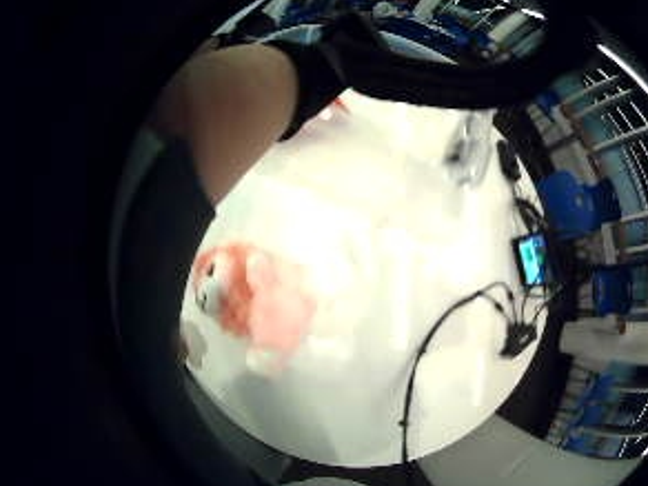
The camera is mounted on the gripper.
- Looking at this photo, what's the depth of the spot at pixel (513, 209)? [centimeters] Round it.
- It's roughly 24 cm from the lens.
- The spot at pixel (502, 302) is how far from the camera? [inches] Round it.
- Estimated at 8 in.
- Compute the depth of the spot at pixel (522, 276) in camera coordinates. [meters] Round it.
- I'd estimate 0.20 m.
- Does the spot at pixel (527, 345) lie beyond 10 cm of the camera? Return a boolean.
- true
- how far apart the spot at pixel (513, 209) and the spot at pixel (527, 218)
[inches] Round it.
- Straight line: 2 in.
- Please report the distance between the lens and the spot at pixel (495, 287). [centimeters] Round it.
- Roughly 21 cm.
